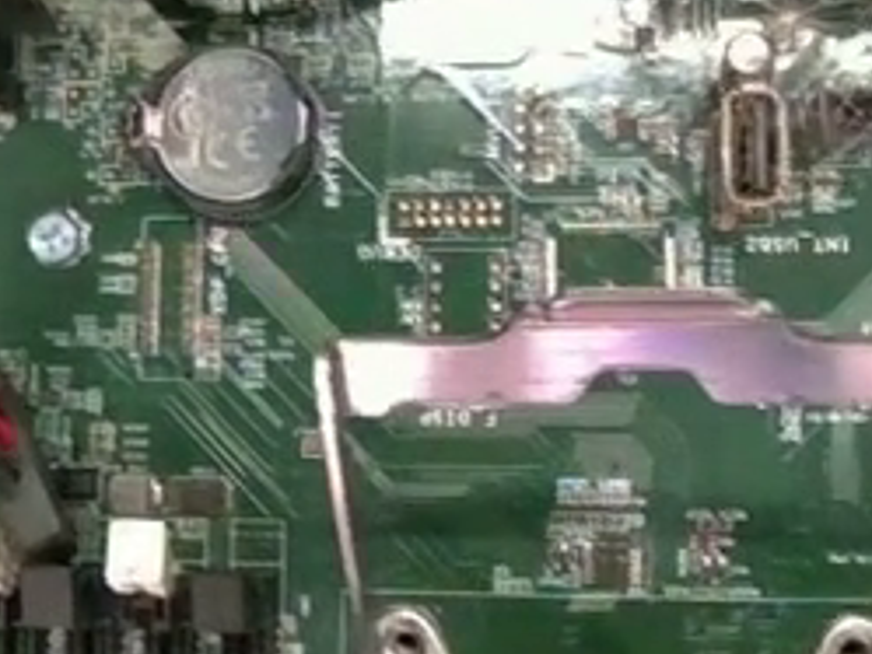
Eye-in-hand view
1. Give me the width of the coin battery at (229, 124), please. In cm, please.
2.2
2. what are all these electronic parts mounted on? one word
motherboard
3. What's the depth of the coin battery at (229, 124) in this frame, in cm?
17.8
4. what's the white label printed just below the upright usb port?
int_usb2, upside down
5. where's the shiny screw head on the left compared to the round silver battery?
the screw head is below and to the left of the battery.
